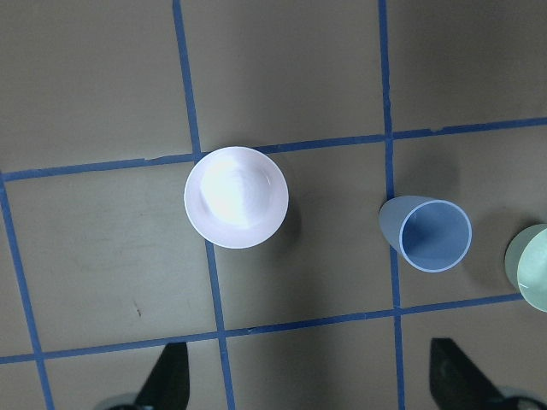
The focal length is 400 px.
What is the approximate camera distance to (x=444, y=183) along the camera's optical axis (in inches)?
20.34

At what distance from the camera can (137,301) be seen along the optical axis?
0.516 meters

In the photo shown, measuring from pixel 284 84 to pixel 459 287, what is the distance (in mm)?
360

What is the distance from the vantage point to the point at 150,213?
0.498 m

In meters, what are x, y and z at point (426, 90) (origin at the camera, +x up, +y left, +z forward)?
(0.145, -0.189, 0.495)

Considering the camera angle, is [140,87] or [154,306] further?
[154,306]

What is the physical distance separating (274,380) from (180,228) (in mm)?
248

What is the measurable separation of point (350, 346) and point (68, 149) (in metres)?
0.445

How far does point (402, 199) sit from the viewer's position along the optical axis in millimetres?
473

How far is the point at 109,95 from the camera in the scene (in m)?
0.471

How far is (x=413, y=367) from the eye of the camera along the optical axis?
1.832ft

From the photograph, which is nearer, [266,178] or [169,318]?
[266,178]

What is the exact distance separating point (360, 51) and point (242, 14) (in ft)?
0.484

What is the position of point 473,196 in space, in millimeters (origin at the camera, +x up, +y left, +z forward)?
(13, -261, 522)

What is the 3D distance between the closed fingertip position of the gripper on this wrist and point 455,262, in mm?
318

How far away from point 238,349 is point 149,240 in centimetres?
19.0

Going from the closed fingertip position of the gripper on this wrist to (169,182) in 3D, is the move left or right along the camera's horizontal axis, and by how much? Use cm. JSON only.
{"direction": "left", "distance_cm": 14.4}

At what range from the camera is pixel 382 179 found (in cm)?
51.0

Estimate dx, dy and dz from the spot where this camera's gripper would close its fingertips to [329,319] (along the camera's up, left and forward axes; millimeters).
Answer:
(-95, -60, 378)

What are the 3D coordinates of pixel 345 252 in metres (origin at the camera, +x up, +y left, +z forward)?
(-0.061, -0.092, 0.524)

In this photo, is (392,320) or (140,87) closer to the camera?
(140,87)

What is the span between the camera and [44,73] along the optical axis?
46.1cm

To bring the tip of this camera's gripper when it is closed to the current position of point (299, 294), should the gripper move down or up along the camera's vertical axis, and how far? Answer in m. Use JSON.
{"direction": "down", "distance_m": 0.060}

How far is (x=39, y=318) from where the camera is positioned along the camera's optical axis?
51.1cm

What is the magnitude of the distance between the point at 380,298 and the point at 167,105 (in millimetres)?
372
